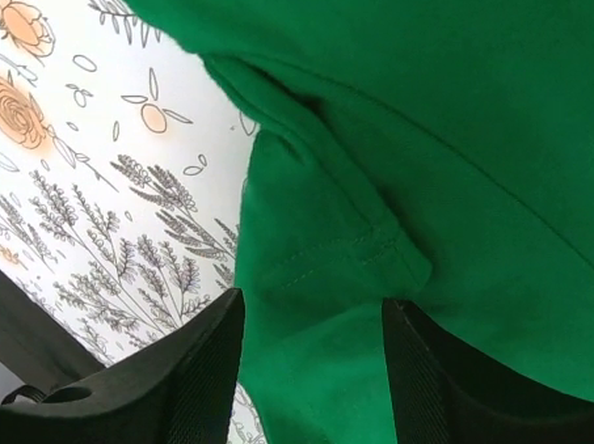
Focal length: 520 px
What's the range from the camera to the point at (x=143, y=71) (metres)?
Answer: roughly 0.144 metres
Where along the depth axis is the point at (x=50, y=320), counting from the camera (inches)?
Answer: roughly 10.9 inches
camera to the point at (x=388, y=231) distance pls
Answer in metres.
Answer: roughly 0.126 metres
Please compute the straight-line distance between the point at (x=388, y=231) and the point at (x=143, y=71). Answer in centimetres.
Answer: roughly 8.0 centimetres
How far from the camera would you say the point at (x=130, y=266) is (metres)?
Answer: roughly 0.208 metres
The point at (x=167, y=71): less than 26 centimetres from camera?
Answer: yes
